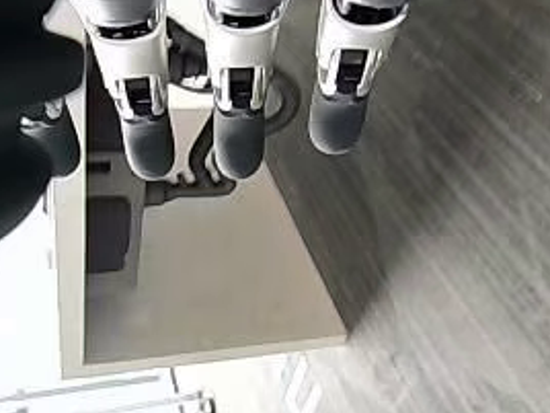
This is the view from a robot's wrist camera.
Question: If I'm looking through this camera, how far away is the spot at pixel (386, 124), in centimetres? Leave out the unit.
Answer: 124.6

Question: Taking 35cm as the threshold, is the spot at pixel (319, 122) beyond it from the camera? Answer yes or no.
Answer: No

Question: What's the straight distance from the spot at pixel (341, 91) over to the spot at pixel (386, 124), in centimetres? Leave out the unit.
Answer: 110.1

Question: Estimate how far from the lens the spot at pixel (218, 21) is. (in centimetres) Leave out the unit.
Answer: 14.7

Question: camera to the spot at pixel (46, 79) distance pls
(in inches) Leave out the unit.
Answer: 2.6

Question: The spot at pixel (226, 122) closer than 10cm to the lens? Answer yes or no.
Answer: No

